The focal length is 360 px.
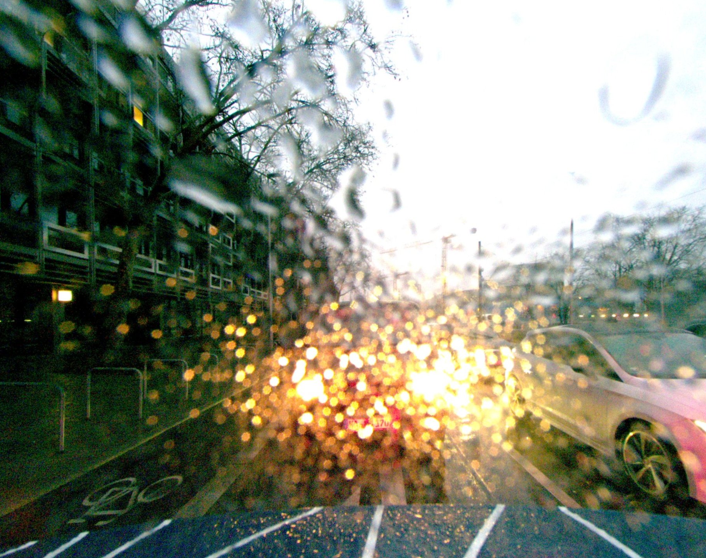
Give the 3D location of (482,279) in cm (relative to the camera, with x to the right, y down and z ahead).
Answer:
(1373, 12, 3663)

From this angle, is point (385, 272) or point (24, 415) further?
point (385, 272)

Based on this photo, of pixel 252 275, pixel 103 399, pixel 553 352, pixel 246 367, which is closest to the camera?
pixel 553 352

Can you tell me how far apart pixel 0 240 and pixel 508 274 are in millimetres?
37429

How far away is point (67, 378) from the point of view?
36.1 ft

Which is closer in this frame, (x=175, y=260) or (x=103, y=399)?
(x=103, y=399)

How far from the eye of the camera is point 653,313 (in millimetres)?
60236

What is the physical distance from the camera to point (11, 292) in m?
19.7

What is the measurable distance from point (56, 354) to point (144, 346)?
264 inches

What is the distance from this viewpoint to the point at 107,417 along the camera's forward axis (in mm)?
6709

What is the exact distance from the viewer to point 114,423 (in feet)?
20.5

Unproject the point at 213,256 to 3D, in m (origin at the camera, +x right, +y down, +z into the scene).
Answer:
(-11.22, -1.60, 30.83)

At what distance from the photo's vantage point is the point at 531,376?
464 centimetres

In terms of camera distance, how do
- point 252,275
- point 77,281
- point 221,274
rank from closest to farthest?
1. point 77,281
2. point 221,274
3. point 252,275

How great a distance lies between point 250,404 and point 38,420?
351 cm

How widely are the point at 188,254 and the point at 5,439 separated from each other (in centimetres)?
2495

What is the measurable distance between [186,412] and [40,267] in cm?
1209

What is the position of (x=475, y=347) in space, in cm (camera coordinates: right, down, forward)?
(342, 189, 939)

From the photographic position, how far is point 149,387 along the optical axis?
968 centimetres

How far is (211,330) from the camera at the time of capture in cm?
3223

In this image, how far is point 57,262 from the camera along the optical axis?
15.7 m

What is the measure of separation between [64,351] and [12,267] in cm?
521

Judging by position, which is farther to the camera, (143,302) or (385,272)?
(385,272)
